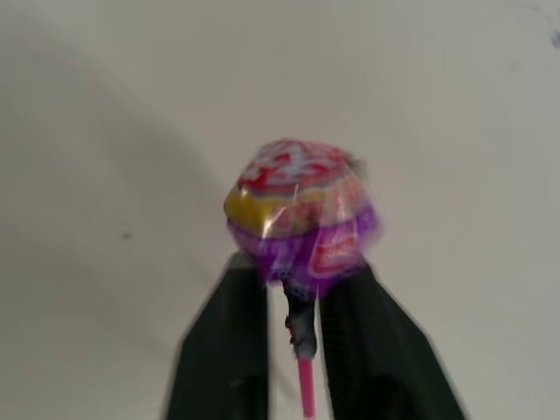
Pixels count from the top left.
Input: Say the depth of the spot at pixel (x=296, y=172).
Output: 7.3 cm or so.
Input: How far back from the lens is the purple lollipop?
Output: It's 7.0 cm away.
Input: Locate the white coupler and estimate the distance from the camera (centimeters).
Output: I can't spot any white coupler.
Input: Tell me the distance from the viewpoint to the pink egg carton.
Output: I can't see the pink egg carton here.
